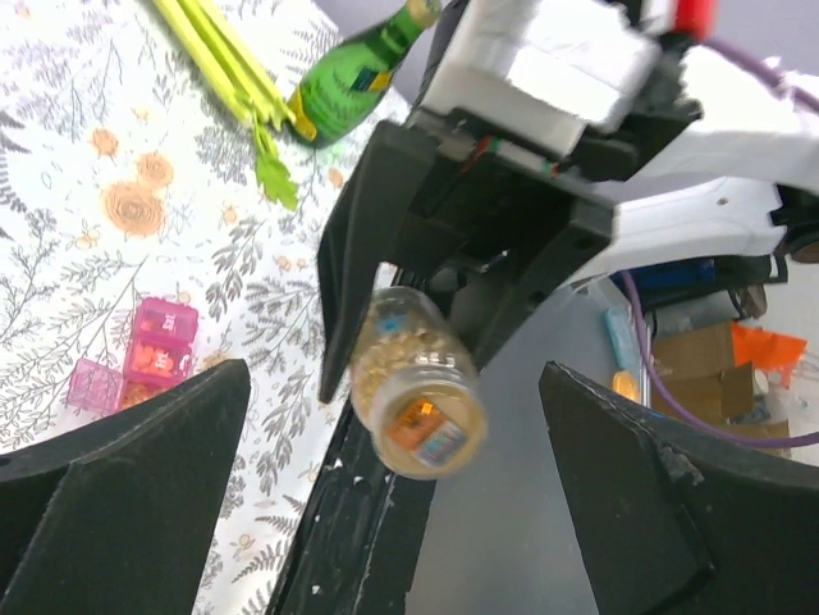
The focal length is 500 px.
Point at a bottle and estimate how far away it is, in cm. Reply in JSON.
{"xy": [346, 86], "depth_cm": 45.0}
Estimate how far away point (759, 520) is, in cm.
5.9
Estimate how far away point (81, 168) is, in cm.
36.3
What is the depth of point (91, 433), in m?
0.089
